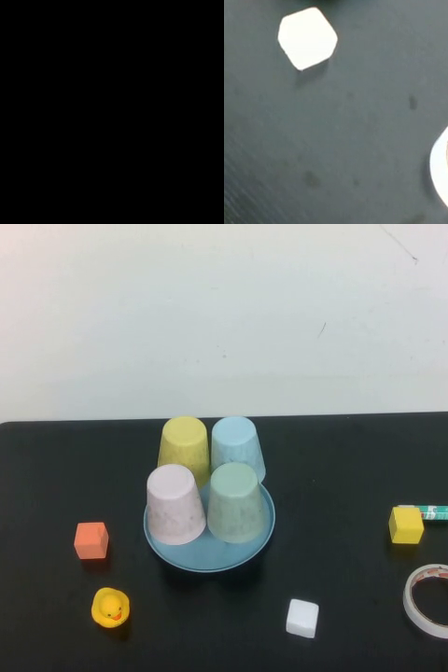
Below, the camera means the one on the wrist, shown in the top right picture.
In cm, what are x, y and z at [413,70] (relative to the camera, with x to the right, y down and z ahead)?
(6.4, -3.4, 48.9)

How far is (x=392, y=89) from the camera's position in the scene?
0.47 metres

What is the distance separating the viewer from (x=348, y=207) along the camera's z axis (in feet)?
1.35

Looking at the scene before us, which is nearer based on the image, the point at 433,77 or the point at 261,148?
the point at 261,148

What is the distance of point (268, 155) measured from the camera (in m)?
0.42

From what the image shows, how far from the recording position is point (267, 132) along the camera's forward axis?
42.6 centimetres

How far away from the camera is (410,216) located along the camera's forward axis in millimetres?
422

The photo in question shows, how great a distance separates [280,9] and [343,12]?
55 mm

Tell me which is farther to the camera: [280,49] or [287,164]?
[280,49]

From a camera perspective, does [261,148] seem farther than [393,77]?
No

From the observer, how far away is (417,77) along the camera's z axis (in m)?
0.49

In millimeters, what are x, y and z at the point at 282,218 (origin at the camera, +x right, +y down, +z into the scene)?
(-37, 74, 395)

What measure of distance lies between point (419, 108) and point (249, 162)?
5.83 inches

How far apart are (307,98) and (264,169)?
0.07 metres

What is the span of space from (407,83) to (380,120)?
0.04m

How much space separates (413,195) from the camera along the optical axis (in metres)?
0.43

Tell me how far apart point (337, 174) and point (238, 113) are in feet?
0.28

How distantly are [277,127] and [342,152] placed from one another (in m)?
0.05

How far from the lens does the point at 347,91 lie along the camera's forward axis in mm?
462

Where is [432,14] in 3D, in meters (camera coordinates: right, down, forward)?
(0.084, -0.086, 0.526)

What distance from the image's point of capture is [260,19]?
0.48 meters
